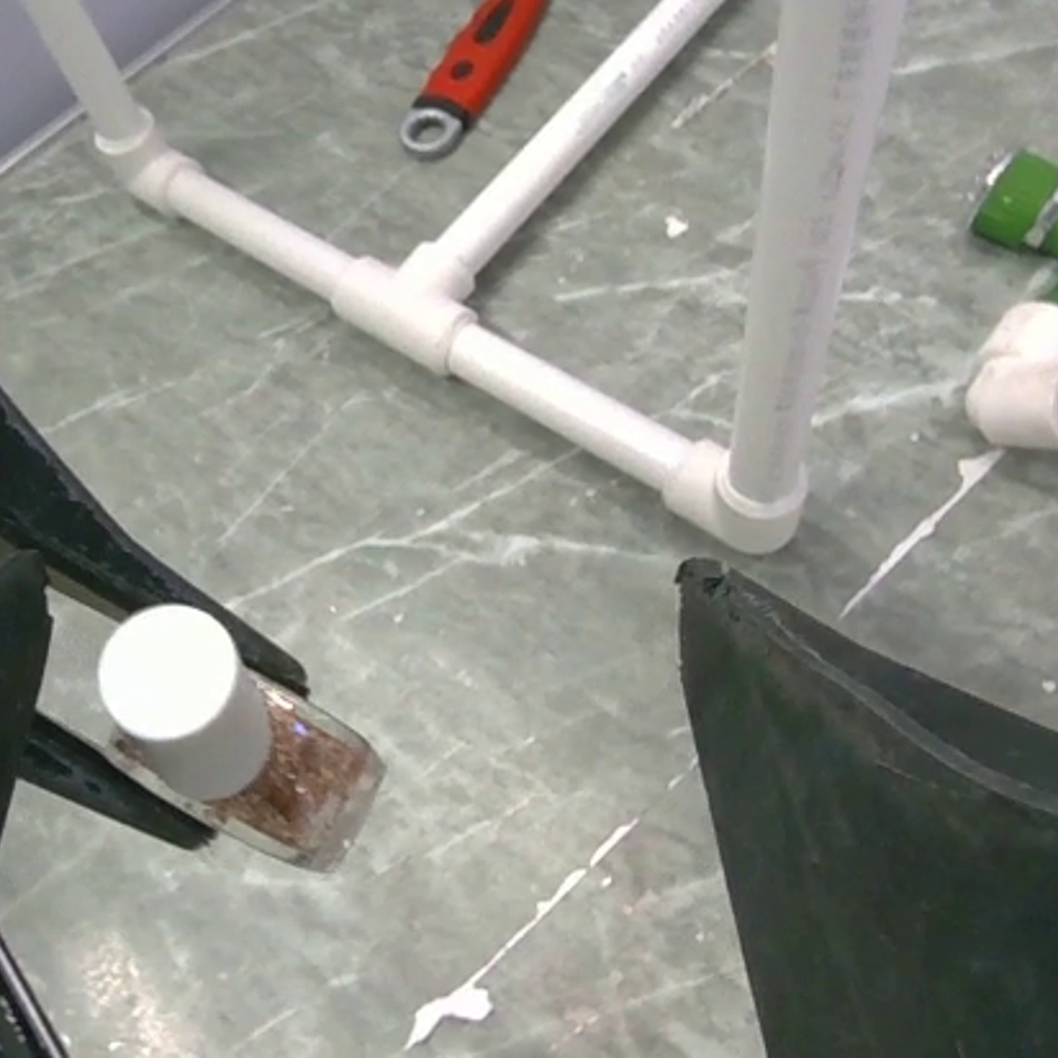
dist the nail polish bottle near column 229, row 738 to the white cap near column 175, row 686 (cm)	1
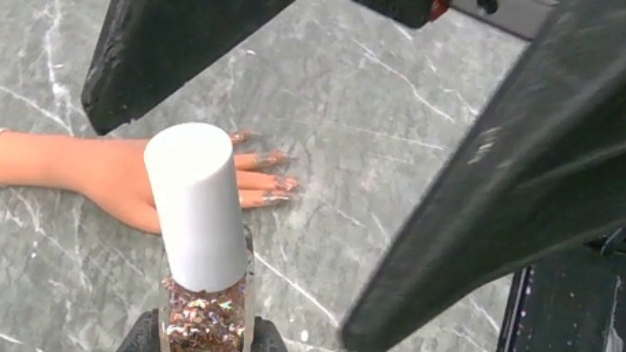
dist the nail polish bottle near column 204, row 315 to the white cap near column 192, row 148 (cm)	4
